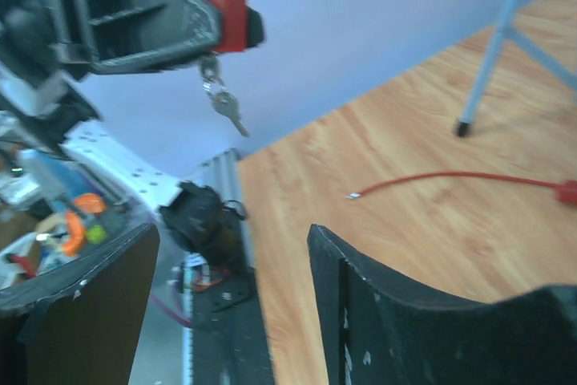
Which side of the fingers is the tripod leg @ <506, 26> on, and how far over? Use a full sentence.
Centering the tool tip on the tripod leg @ <506, 26> calls for a sideways translation of 30.0 cm to the right.
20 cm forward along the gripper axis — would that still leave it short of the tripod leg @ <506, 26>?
yes
